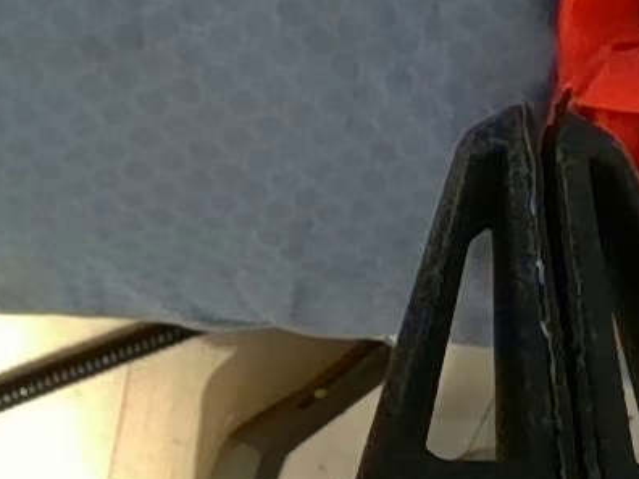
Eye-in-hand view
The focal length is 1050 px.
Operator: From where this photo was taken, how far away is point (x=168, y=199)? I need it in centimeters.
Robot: 24.6 cm
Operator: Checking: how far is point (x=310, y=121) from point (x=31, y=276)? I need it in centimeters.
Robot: 9.4 cm
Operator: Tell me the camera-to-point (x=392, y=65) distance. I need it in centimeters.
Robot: 22.6 cm
